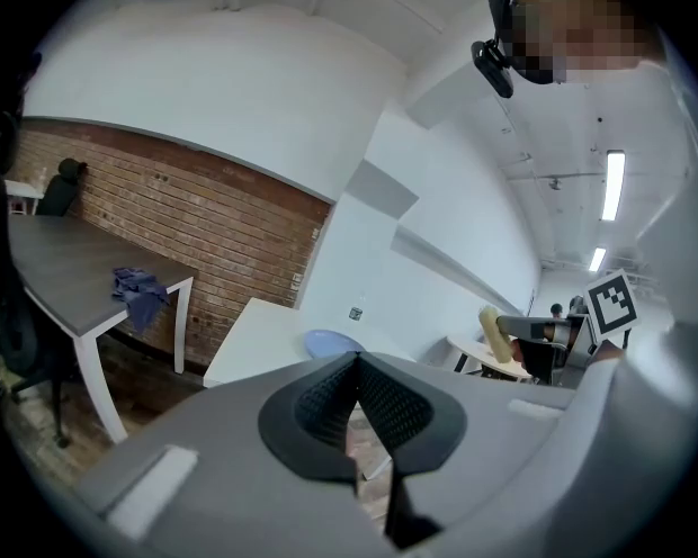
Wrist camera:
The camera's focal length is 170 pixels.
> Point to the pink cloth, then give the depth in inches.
I can't tell, because I don't see any pink cloth.
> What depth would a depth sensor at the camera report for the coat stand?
I can't find the coat stand in this picture.
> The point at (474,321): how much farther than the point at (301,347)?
approximately 59.5 inches
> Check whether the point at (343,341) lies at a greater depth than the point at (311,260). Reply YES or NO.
NO
